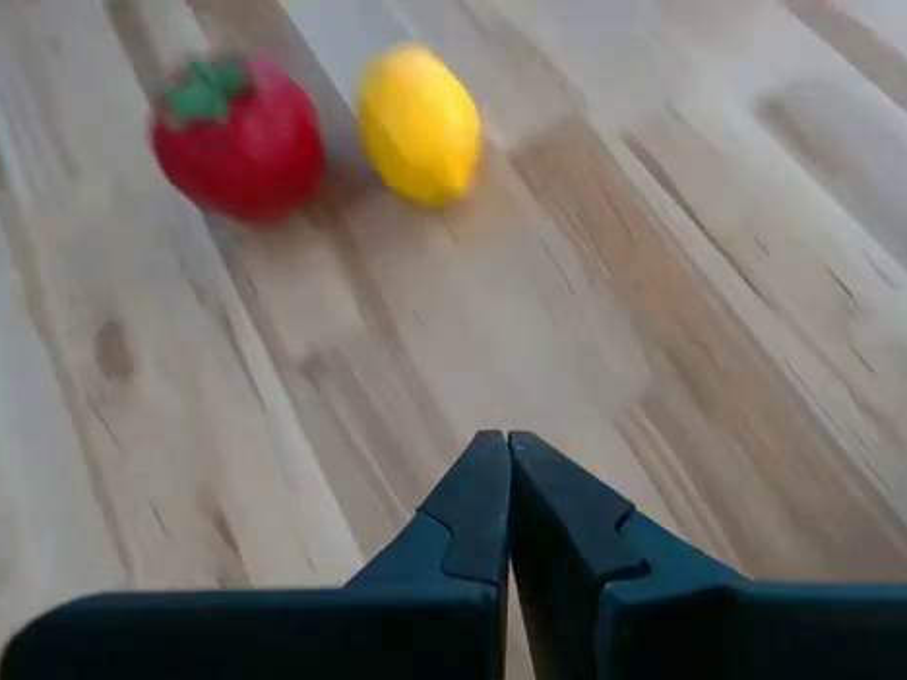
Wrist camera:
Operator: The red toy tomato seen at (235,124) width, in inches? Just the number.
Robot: 2.5
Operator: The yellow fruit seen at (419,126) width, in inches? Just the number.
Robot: 1.8
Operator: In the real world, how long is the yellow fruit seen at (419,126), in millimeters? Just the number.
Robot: 64
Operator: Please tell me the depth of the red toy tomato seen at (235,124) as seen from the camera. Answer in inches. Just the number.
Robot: 9.2
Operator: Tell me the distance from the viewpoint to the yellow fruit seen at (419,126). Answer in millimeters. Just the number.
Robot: 235
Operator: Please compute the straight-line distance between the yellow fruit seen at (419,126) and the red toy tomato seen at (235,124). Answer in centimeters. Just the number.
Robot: 6.8
